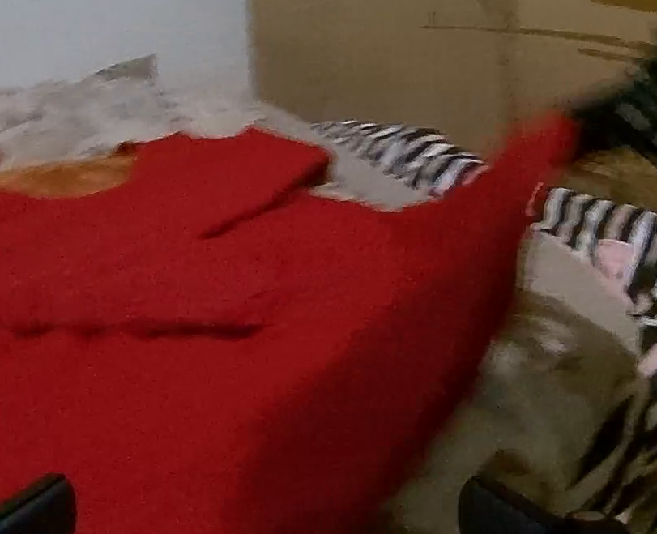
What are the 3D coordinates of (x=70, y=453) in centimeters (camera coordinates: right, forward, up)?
(-10.3, 21.8, -7.4)

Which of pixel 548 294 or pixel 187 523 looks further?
pixel 548 294

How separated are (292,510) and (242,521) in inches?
0.64

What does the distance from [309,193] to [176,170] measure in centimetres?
15.0

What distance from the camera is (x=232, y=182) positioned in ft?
1.668

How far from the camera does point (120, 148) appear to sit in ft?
2.047

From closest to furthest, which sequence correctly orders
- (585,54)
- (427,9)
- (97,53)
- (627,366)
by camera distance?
(627,366), (585,54), (427,9), (97,53)

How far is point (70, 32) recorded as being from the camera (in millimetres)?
1365

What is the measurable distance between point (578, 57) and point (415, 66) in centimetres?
37.4

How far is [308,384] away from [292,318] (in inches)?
2.76

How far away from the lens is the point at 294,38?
1.462 metres

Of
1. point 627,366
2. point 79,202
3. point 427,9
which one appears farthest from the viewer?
point 427,9

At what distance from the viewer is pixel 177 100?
2.576 feet

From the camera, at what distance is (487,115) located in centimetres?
101.3

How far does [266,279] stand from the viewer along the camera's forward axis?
32.4cm

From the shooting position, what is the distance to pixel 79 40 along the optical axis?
1.385 metres

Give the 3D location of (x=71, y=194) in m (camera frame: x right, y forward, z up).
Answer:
(-0.234, 0.517, 0.071)

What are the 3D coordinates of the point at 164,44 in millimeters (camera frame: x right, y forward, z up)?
(-427, 1512, 613)

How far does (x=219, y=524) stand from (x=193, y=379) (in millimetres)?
94

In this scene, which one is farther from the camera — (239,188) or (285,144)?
(285,144)

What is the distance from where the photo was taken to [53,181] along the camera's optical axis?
0.530m

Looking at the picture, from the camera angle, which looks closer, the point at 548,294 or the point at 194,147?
the point at 548,294

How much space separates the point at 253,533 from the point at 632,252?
45.9 centimetres
